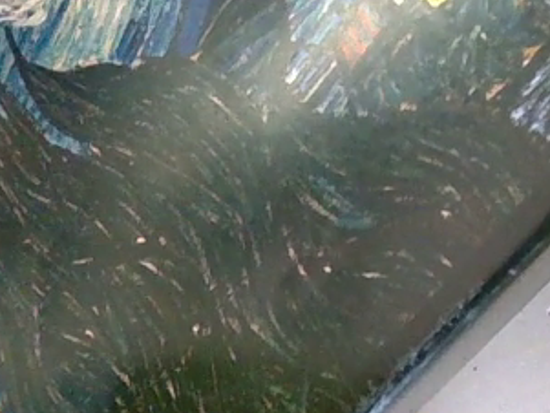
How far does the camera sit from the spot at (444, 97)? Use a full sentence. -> From the viewpoint of this photo, the spot at (444, 97) is 7.8 cm away.
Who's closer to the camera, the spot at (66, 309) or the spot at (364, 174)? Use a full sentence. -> Comparing the spot at (66, 309) with the spot at (364, 174), the nearer to the camera is the spot at (364, 174).
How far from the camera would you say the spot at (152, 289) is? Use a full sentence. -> In camera coordinates, the spot at (152, 289) has a depth of 10.1 cm.
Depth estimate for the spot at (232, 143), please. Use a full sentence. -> Seen from the camera, the spot at (232, 143) lies at a depth of 9.4 cm.
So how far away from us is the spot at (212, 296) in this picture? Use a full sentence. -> Relative to the camera, the spot at (212, 296) sits at a depth of 9.5 cm.
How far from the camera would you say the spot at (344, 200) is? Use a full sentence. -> The depth of the spot at (344, 200) is 8.5 cm.
